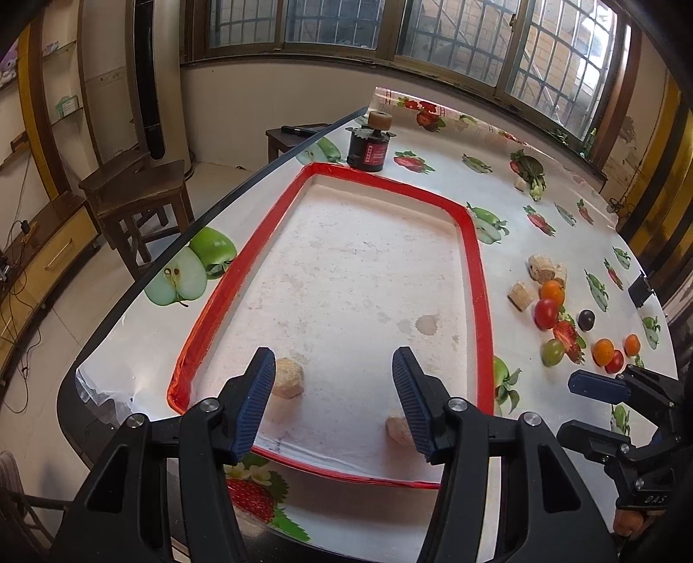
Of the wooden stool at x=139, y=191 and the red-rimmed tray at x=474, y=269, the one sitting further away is the wooden stool.
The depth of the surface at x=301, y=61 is 107.3 centimeters.
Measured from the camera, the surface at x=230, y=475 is 12.1 centimeters away.
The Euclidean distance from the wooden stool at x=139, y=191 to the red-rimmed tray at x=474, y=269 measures 106.3 centimeters.
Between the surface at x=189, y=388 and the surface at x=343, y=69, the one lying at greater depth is the surface at x=343, y=69.
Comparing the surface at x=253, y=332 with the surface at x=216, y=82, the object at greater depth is the surface at x=216, y=82.
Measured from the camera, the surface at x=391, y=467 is 14.1 centimeters away.
